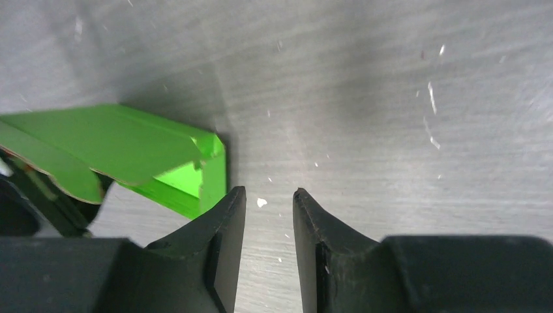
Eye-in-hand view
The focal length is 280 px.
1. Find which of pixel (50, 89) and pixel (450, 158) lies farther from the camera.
pixel (50, 89)
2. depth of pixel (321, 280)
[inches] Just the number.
2.5
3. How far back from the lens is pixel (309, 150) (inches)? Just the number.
8.0
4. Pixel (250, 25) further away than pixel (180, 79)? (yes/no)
no
